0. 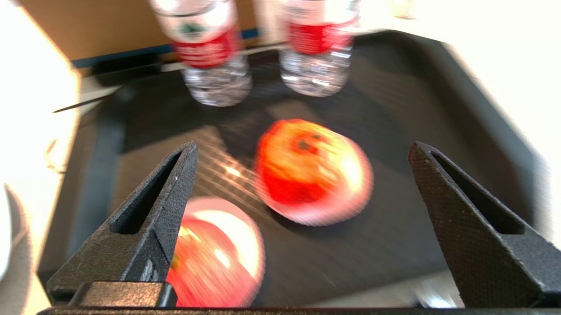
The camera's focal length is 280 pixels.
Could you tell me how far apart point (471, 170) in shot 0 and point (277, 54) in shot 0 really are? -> 251 millimeters
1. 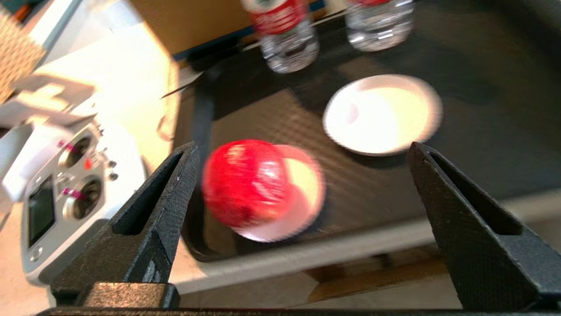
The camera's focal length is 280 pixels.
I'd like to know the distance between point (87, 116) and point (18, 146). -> 109 millimeters
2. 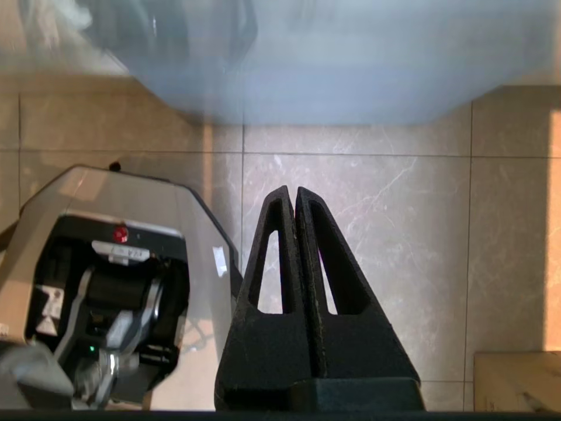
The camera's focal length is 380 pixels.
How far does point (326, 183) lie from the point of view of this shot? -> 1024 millimeters
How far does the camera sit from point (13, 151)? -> 1004 millimeters
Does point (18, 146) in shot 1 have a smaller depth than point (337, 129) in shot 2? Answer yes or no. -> yes
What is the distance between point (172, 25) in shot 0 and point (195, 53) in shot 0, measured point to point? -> 33 millimeters
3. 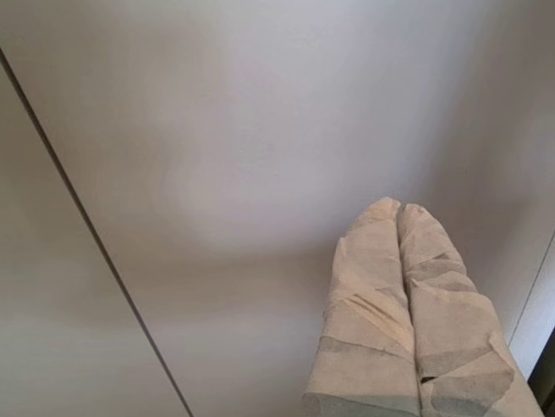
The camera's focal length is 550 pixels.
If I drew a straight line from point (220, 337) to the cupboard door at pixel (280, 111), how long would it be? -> 310 millimeters
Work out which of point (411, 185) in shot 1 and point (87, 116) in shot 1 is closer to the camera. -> point (411, 185) in shot 1
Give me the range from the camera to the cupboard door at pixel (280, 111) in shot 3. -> 425 millimeters
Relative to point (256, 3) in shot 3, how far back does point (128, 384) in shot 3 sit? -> 309 millimeters
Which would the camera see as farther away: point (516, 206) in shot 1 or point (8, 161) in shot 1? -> point (8, 161) in shot 1
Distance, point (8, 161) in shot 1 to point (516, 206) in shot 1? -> 652 millimeters
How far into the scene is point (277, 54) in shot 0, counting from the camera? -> 353 millimeters
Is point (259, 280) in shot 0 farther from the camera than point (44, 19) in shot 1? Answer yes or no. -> no
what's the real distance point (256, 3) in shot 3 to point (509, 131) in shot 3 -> 252 millimeters
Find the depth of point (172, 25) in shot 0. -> 254 millimeters
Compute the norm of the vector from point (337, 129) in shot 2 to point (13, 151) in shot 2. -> 905 millimeters
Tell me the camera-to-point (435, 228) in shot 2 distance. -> 1027 millimeters
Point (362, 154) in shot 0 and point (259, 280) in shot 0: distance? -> 154 millimeters
